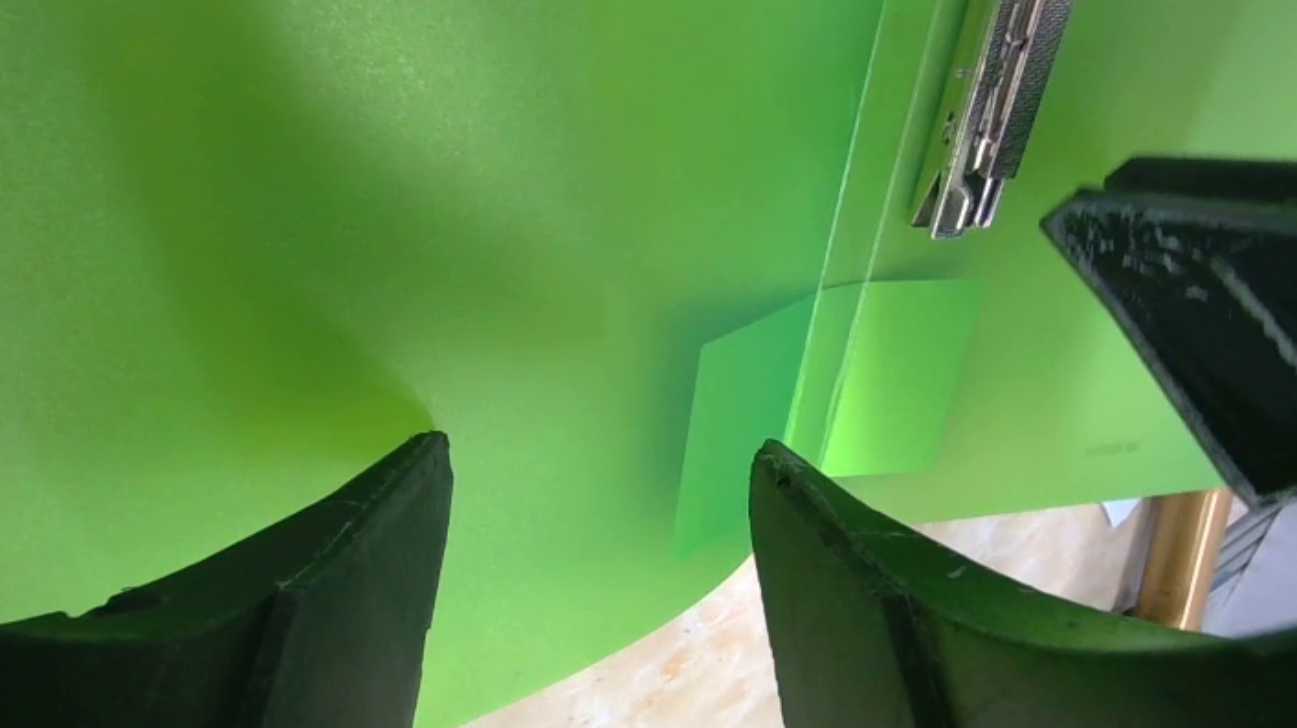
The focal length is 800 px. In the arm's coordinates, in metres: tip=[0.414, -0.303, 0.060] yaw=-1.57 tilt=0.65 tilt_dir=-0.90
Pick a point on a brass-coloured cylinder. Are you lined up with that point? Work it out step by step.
Brass-coloured cylinder: pixel (1187, 514)
Spot straight below the gripper: (500, 369)
Error right in the image ≈ 0.400 m
Error up in the image ≈ -0.192 m
Image right, in the arm's axes = (cos(yaw), sin(yaw)) = (cos(-1.57), sin(-1.57)) = (0.001, -1.000)
Image up, in the arm's axes = (-sin(yaw), cos(yaw)) = (1.000, 0.001)
Move = error right × image right + error up × image up = 0.400 × (0.001, -1.000) + (-0.192) × (1.000, 0.001) = (-0.192, -0.400) m
New position = tip + move = (0.414, -0.303) + (-0.192, -0.400) = (0.222, -0.703) m
Distance to move = √((-0.192)² + (-0.400)²) = 0.444 m
Lined up (within 0.02 m)? 0.444 ≥ 0.02, so no
